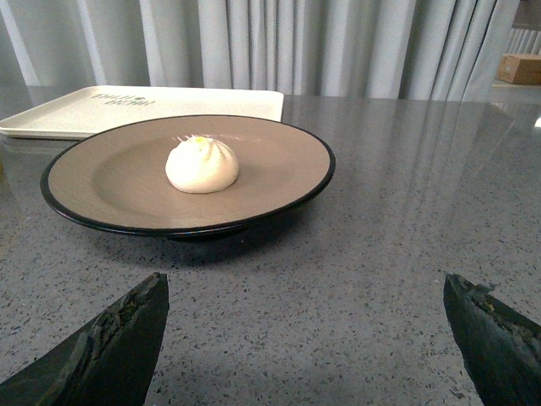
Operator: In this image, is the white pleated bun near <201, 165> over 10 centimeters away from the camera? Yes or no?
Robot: yes
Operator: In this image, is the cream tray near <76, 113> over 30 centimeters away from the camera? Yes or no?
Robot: yes
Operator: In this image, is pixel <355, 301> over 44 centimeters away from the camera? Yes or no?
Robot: no
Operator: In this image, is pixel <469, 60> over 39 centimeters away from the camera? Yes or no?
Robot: yes
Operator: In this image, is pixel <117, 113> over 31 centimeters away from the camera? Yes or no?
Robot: yes
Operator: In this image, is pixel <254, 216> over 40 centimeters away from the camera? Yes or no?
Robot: no
